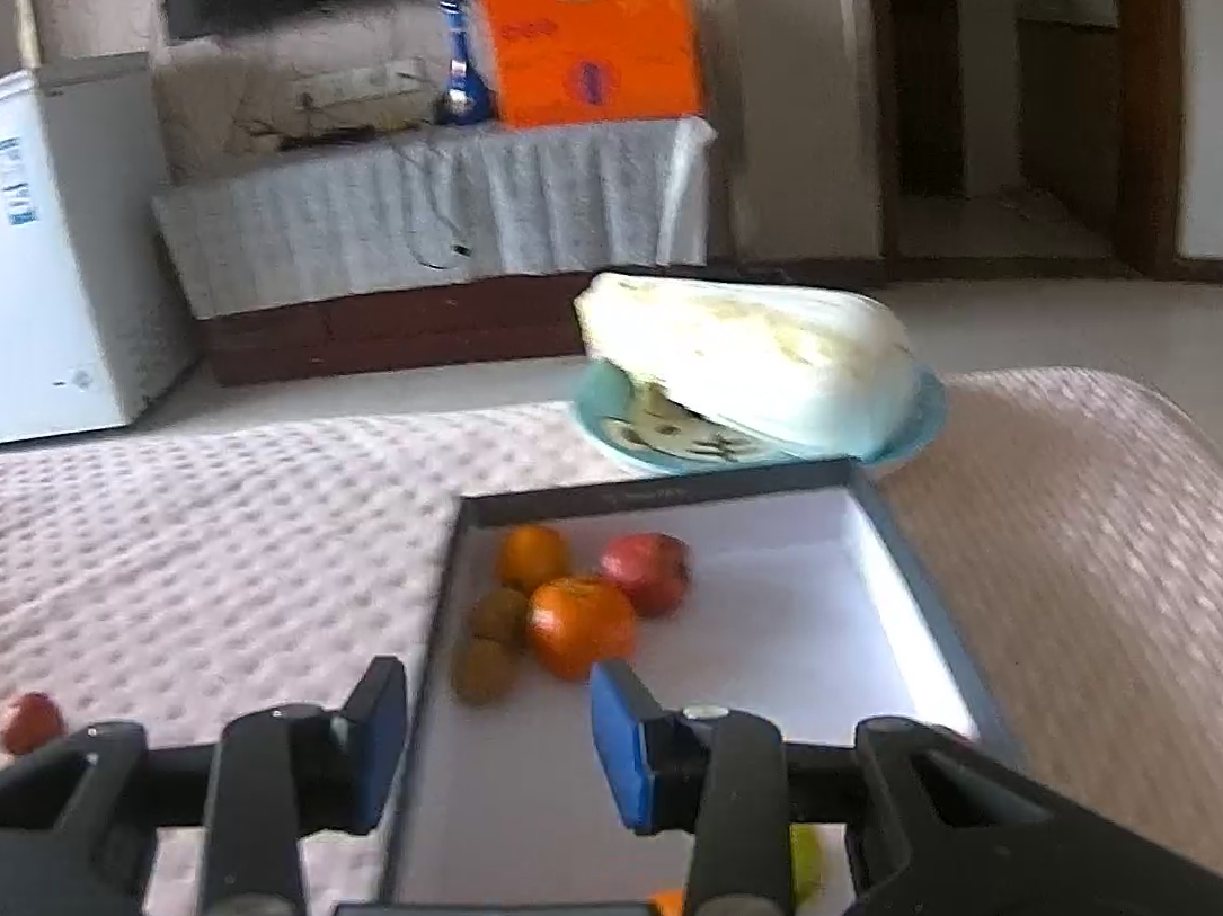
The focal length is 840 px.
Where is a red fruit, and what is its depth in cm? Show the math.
Position in the image: (649, 565)
Edges: (621, 537), (683, 600)
Apparent size = sqrt((683 - 621)^2 + (600 - 537)^2) = 88 px
Real size: about 3.5 cm
Depth = focal length * real size / apparent size = 840 * 3.5 / 88 = 33.4 cm
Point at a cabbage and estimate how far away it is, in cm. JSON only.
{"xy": [812, 371], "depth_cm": 37.4}
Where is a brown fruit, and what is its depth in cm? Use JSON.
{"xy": [486, 672], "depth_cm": 29.8}
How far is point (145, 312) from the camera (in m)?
1.903
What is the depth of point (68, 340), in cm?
171.5
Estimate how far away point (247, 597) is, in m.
0.391
